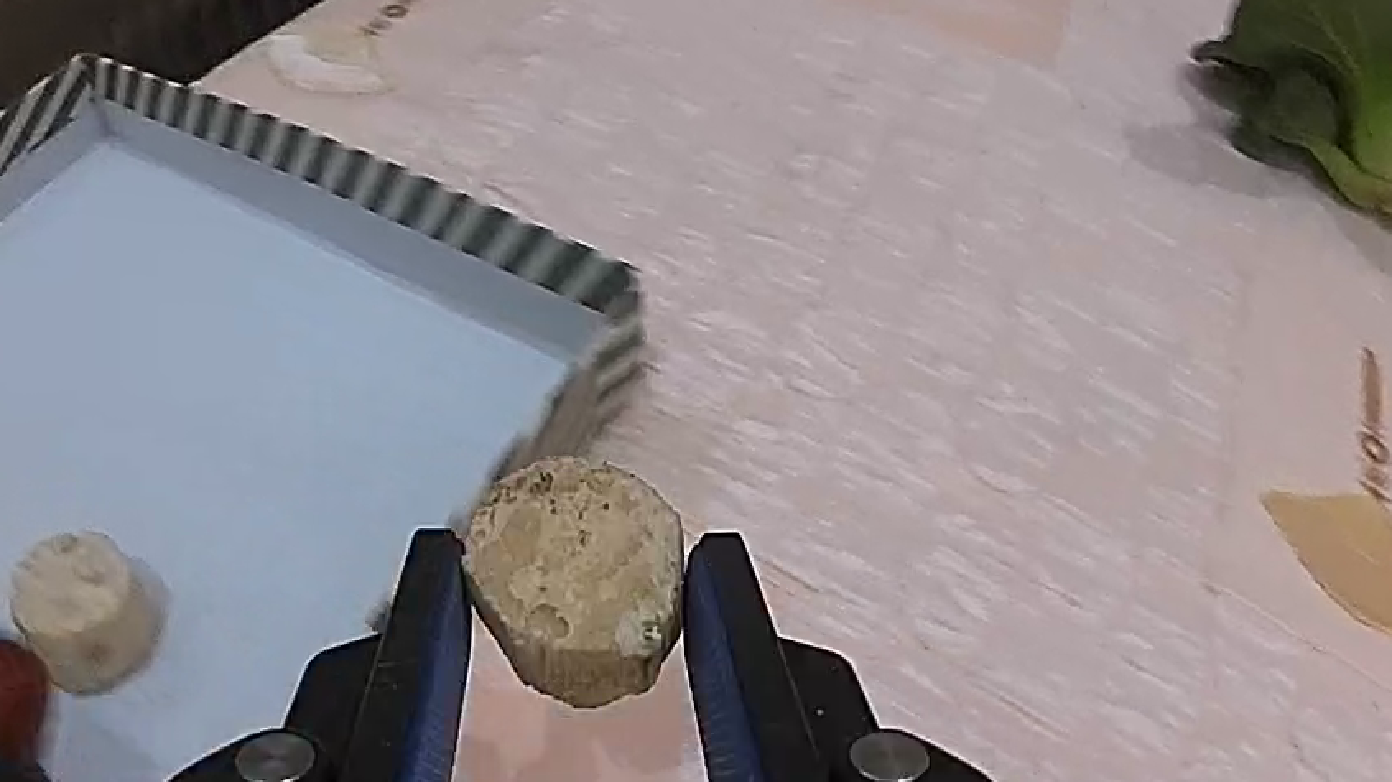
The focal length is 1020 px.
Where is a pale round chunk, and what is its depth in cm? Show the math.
Pixel: (571, 547)
Edges: (575, 458), (575, 705)
Apparent size = 705 - 458 = 247 px
True size ≈ 3.0 cm
Depth = focal length · true size / apparent size = 1020 · 3.0 / 247 = 12.4 cm
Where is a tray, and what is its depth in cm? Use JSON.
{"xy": [160, 316], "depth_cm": 28.1}
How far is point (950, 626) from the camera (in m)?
0.207
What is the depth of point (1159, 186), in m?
0.307
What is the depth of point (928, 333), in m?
0.267
